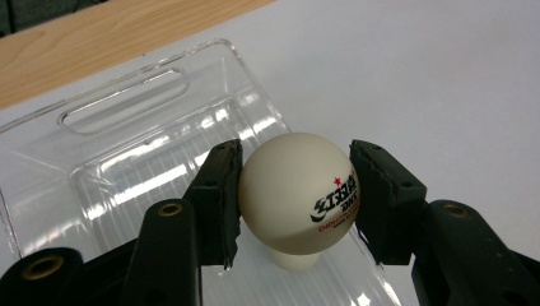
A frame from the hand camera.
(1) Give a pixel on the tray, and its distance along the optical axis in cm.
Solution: column 127, row 115, 24.0cm
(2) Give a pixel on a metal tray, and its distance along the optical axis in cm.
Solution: No metal tray in view, so I can't say.
